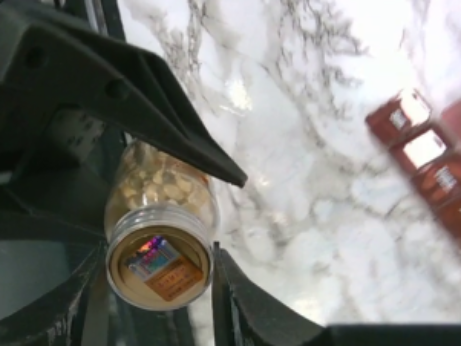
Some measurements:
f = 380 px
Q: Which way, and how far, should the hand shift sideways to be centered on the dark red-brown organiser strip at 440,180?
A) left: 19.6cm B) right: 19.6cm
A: B
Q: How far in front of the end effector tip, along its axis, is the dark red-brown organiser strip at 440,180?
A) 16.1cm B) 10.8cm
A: B
